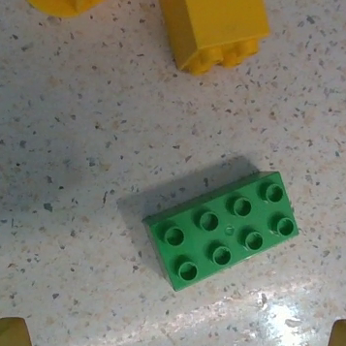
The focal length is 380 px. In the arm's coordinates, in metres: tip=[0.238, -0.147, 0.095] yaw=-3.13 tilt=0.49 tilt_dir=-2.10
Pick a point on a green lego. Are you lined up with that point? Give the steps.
Green lego: pixel (221, 231)
Spot straight below the gripper: (129, 265)
Error right in the image ≈ 0.037 m
Error up in the image ≈ 0.018 m
Image right, in the arm's axes = (cos(yaw), sin(yaw)) = (cos(-3.13), sin(-3.13)) = (-1.000, -0.012)
Image up, in the arm's axes = (-sin(yaw), cos(yaw)) = (0.012, -1.000)
Move = error right × image right + error up × image up = 0.037 × (-1.000, -0.012) + 0.018 × (0.012, -1.000) = (-0.037, -0.018) m
Goal = tip + move = (0.238, -0.147) + (-0.037, -0.018) = (0.201, -0.165) m
Length of the move = √((-0.037)² + (-0.018)²) = 0.041 m
Lined up (within 0.02 m)? 0.041 ≥ 0.02, so no
